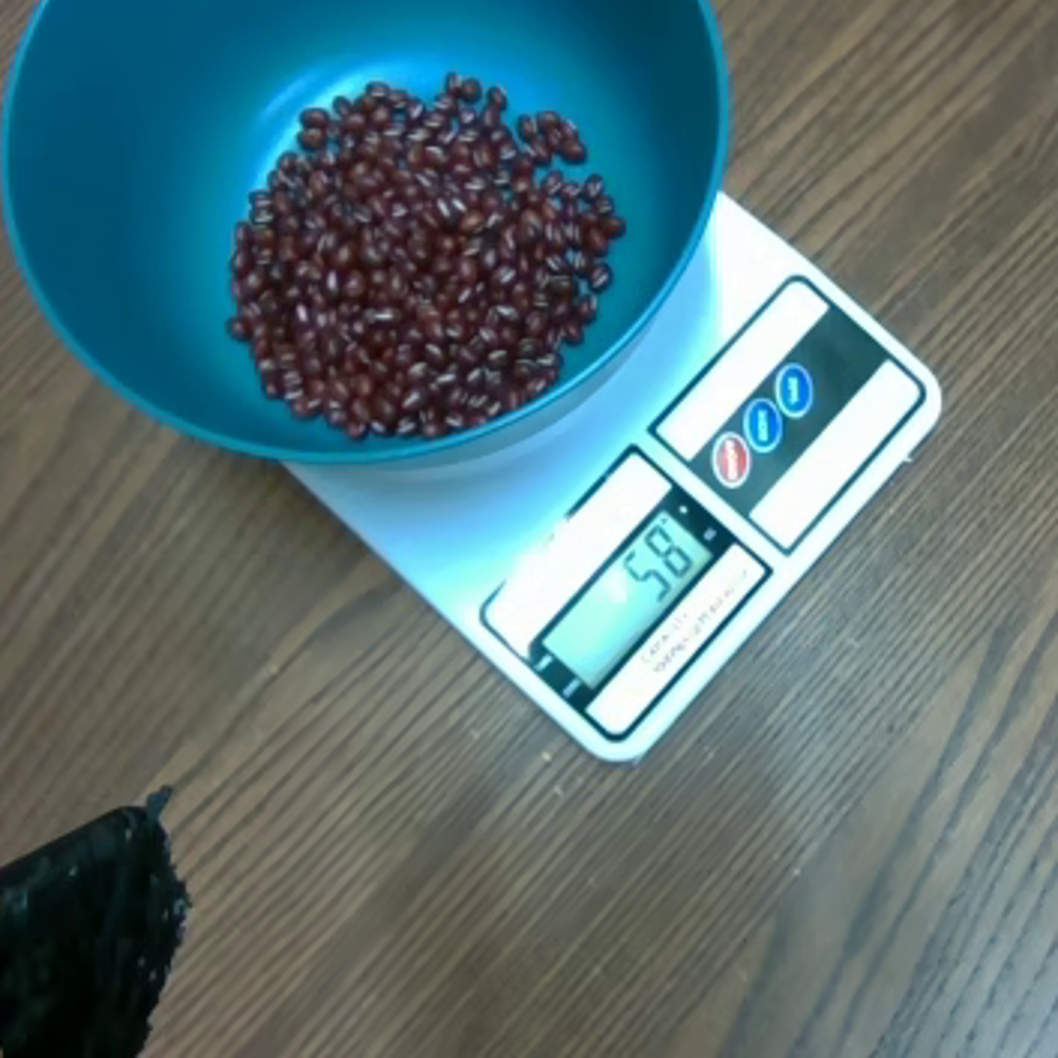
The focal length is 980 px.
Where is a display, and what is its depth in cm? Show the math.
Pixel: (660, 561)
Edges: (566, 667), (688, 531)
Size in the image = sqrt((688 - 566)^2 + (667 - 531)^2) = 183 px
True size ≈ 5.3 cm
Depth = focal length * true size / size in the image = 980 * 5.3 / 183 = 28.4 cm
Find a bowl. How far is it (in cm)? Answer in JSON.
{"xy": [175, 67], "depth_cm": 26.0}
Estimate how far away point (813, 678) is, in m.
0.29
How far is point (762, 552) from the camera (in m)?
0.29
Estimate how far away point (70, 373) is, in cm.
31.8
